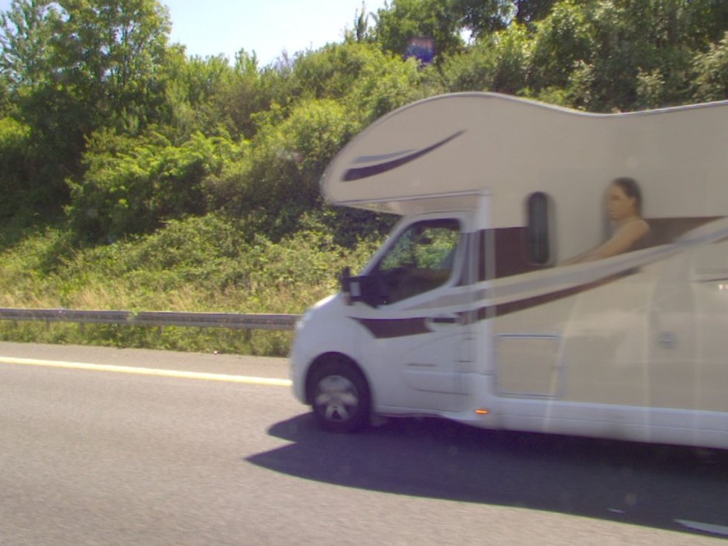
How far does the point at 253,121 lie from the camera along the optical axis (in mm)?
28399

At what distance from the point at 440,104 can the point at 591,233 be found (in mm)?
1696

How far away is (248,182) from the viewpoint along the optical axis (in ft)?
75.0

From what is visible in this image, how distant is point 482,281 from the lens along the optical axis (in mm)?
6693

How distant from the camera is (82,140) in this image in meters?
30.5

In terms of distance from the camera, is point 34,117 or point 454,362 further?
point 34,117

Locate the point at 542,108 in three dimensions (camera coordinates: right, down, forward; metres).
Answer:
(1.46, -1.30, 6.01)

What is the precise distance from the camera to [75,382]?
10713 mm

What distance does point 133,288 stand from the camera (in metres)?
21.1

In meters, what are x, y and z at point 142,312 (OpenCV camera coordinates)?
(-5.19, 0.89, 17.06)

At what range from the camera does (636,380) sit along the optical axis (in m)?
5.66

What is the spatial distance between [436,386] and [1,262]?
74.0 ft

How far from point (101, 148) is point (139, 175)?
418 cm

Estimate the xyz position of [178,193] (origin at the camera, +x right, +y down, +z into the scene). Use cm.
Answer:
(-626, -257, 2461)

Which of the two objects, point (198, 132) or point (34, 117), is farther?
point (34, 117)

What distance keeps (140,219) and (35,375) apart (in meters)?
14.0

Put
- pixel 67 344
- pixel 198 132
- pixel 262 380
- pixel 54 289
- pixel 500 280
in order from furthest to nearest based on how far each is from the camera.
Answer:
1. pixel 198 132
2. pixel 54 289
3. pixel 67 344
4. pixel 262 380
5. pixel 500 280

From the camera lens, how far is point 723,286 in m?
5.39

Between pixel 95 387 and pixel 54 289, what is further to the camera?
pixel 54 289

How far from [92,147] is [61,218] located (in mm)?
3601

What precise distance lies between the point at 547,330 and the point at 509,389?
0.61 meters

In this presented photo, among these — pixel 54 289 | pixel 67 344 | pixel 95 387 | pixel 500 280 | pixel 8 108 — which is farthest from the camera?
pixel 8 108

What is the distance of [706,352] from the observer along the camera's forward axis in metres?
5.42
